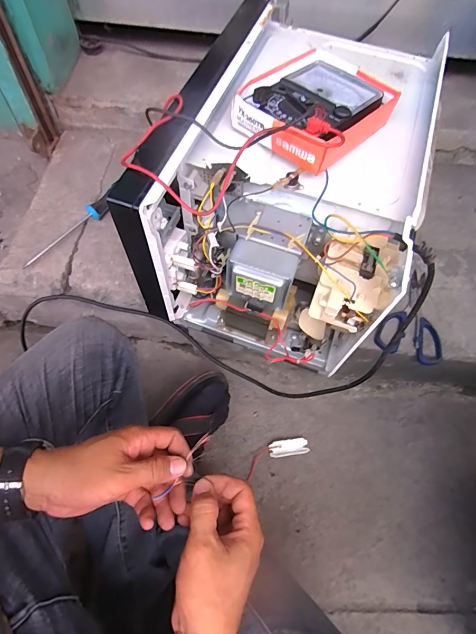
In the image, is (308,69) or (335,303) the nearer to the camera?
(335,303)

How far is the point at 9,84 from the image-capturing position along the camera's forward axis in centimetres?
61.8

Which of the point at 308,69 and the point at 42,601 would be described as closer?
the point at 42,601

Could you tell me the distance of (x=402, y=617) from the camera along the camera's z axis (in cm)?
59.0

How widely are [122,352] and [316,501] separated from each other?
1.436 feet

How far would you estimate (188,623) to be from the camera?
28.3 centimetres

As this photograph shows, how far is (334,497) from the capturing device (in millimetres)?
658

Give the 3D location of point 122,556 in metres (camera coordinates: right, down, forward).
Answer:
(-0.152, 0.315, 0.476)

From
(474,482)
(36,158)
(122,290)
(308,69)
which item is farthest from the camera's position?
(36,158)

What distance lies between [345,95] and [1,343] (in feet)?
2.47

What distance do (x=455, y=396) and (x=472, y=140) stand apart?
1.697 feet

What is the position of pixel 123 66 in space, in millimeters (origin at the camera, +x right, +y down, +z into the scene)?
(-240, -525, 761)

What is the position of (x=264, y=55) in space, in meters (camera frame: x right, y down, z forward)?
(0.037, -0.366, 0.507)

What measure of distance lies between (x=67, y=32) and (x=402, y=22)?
25.59 inches

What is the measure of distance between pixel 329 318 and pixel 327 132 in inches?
7.42

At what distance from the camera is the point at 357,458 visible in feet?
2.25

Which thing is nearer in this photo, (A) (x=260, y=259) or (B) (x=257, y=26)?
(A) (x=260, y=259)

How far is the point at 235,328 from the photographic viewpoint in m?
0.54

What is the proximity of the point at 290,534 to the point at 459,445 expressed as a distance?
0.37 meters

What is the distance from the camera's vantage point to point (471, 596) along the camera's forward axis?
0.61m

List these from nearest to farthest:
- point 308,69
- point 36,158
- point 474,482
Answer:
point 308,69
point 474,482
point 36,158

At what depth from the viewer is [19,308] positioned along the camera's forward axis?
67.7 cm

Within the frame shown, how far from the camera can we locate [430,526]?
0.65 metres
